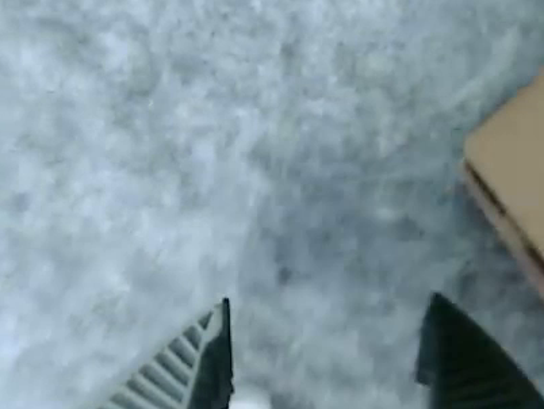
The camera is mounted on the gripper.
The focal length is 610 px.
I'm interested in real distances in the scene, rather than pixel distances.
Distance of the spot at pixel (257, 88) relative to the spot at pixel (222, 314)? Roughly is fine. Somewhere around 5 cm.
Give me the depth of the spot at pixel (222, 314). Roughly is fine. Estimated at 13 cm.
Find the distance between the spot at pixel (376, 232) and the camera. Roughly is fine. It's about 14 cm away.
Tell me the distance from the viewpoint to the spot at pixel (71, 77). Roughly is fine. It's roughly 13 cm from the lens.
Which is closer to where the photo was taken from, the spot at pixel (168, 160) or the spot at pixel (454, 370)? The spot at pixel (454, 370) is nearer the lens.
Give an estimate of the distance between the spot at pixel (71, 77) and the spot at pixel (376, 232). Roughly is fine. Straight line: 7 cm.
